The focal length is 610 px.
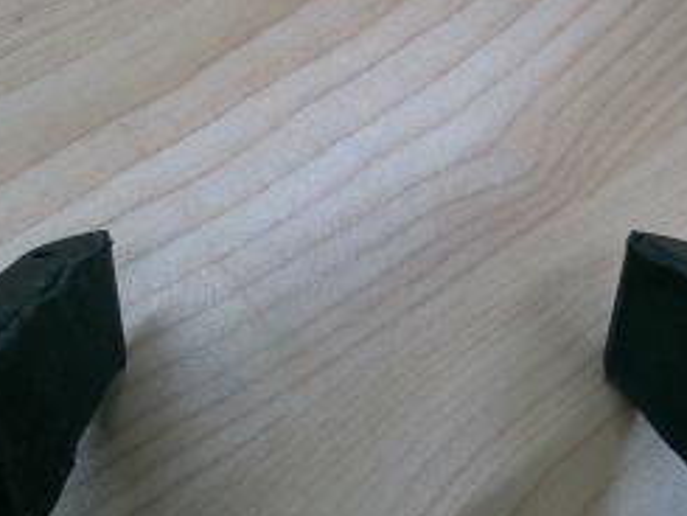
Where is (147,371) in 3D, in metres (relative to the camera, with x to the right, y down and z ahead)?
(-0.032, 0.018, 0.097)

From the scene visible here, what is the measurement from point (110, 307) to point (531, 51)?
3.93 inches

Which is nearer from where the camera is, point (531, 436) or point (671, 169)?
point (531, 436)

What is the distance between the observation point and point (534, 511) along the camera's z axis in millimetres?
91

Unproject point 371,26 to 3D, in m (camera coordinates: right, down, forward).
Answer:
(0.006, -0.050, 0.133)

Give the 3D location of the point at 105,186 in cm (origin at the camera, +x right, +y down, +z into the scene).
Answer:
(-4.4, -1.3, 11.2)

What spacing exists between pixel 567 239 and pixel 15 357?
91mm

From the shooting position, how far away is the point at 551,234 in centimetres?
11.2

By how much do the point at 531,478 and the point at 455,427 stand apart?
0.013 metres

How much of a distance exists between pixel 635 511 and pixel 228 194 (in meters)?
0.085

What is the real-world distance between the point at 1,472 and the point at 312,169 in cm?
7.3

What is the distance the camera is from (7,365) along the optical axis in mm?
64

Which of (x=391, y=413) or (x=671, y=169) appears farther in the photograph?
(x=671, y=169)

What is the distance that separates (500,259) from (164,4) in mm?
90

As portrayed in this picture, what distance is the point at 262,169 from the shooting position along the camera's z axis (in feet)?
0.379

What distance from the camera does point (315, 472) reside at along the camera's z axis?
92mm

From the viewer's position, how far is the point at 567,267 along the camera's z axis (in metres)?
0.109

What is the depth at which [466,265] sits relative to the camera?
10.8 cm

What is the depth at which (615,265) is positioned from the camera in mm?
110

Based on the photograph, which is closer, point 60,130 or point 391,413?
point 391,413

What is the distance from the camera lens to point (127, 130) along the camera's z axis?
0.118 meters
